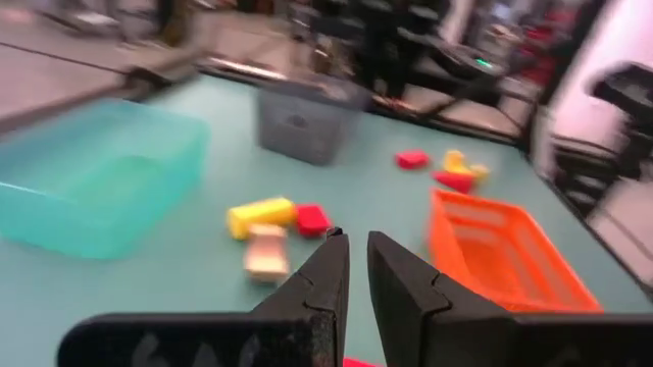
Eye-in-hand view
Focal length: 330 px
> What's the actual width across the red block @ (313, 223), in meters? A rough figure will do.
Roughly 0.03 meters
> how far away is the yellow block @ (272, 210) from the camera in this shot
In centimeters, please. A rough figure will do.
Roughly 32 centimeters
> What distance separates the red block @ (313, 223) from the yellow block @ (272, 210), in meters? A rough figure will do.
Roughly 0.04 meters
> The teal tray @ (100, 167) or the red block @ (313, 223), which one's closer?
The red block
